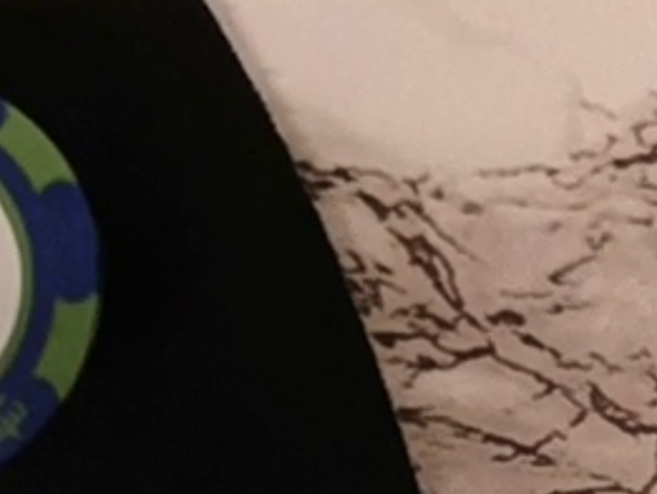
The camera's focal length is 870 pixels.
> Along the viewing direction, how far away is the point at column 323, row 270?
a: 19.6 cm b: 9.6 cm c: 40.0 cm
b
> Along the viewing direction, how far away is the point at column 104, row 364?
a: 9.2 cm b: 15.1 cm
a
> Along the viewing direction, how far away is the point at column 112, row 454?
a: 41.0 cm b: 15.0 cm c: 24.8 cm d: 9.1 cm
d
